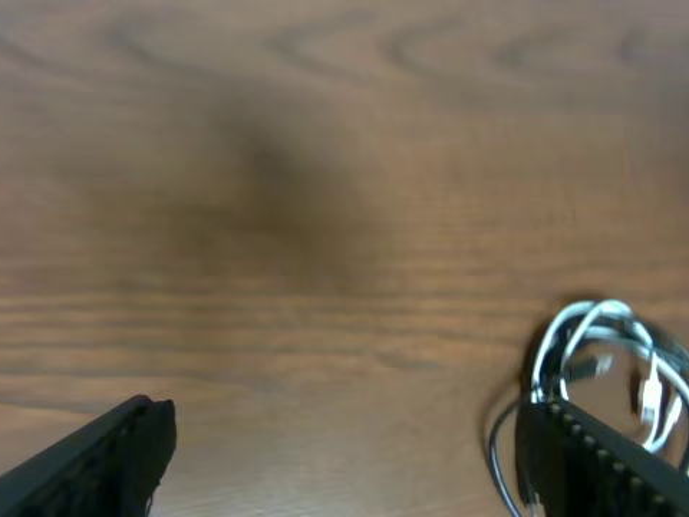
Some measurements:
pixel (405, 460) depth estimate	10.9 inches
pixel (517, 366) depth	12.4 inches
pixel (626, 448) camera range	2.7 inches
